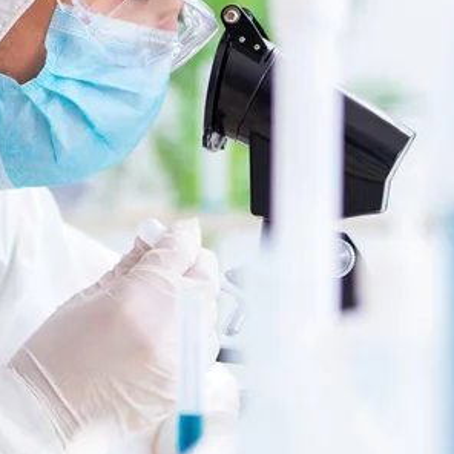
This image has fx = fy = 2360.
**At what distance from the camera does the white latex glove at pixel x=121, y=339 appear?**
~1.23 metres

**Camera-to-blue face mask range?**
~1.36 metres

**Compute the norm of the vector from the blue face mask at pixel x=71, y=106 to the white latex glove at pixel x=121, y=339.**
~0.19 metres

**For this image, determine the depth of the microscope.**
~1.33 metres

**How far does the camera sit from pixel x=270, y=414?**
~0.69 metres

